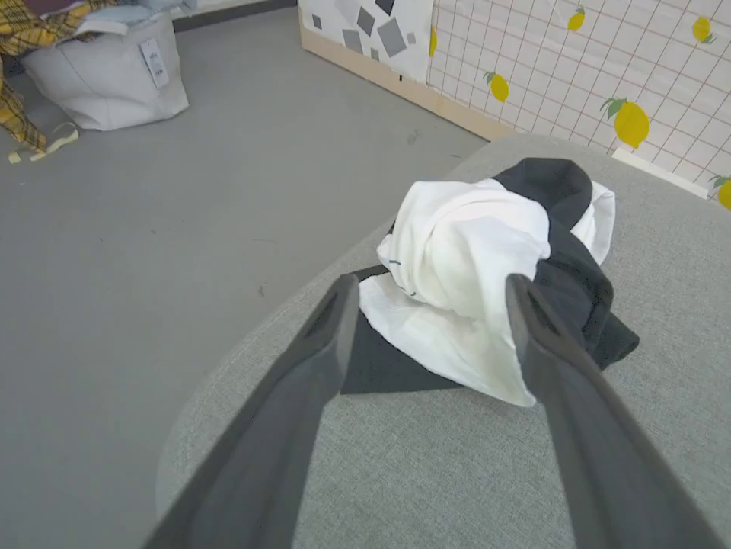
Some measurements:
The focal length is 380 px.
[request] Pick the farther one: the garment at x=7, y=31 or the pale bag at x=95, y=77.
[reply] the pale bag
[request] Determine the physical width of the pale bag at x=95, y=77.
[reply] 32.5 centimetres
